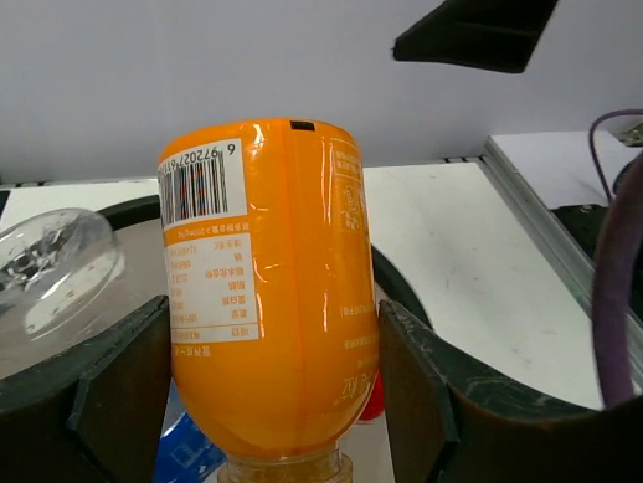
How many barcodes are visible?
Just one.
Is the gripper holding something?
Yes, it has an object between its fingers.
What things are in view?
An upside-down orange bottle between black gripper fingers, a clear plastic container, a blue item, a red item, a round dark-rimmed container, a white surface and a purple cable.
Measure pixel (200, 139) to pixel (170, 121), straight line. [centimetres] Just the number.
59.8
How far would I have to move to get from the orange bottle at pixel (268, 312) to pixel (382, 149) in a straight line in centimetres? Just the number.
70.2
